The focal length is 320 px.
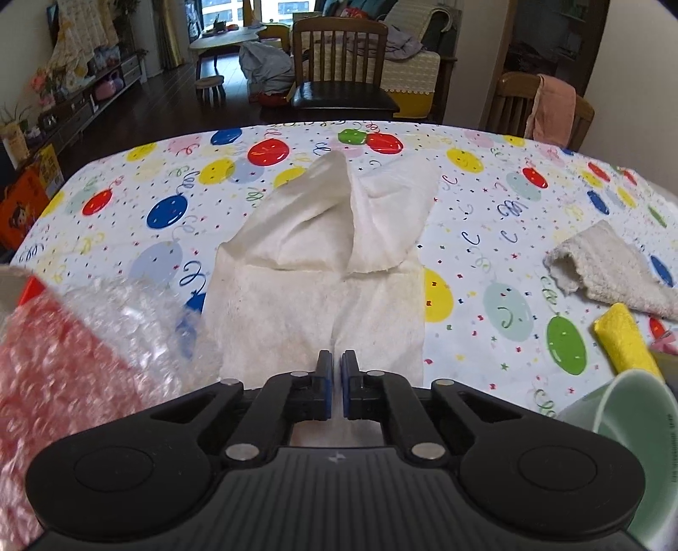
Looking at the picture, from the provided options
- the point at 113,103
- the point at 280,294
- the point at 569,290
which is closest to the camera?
the point at 280,294

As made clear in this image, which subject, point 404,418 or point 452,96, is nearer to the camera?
point 404,418

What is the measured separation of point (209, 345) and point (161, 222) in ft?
0.466

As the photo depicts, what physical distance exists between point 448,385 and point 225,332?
0.410 feet

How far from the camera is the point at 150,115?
2.118 m

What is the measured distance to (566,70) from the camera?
1758mm

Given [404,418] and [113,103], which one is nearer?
[404,418]

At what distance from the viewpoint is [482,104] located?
1.649 metres

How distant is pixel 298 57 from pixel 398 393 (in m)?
1.590

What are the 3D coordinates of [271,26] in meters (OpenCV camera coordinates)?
(-0.795, -3.164, 2.931)

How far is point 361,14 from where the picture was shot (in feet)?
6.619

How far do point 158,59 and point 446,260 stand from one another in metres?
4.631

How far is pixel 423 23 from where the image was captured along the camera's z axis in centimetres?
125.6

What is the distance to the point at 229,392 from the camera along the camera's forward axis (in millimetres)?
85

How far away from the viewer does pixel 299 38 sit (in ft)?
3.742

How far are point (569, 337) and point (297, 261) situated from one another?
204mm

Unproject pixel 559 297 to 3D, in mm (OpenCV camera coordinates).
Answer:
(178, 12, 208)

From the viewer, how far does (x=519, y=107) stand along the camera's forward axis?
697mm

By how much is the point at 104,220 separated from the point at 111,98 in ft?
10.881

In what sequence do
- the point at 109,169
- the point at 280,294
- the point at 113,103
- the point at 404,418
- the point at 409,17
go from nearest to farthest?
the point at 404,418 < the point at 280,294 < the point at 109,169 < the point at 409,17 < the point at 113,103

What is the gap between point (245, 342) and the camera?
0.549 ft

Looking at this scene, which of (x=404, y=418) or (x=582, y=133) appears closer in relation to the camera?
(x=404, y=418)

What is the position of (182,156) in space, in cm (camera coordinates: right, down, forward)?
(-17.1, -14.1, 30.6)
